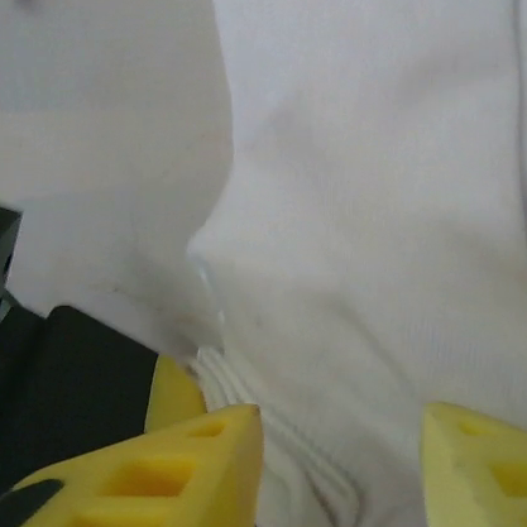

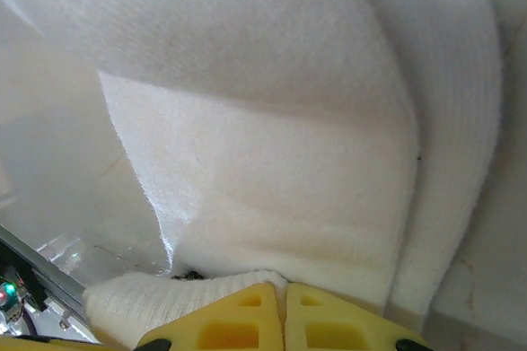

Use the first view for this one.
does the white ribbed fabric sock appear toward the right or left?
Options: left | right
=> right
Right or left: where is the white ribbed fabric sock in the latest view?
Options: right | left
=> left
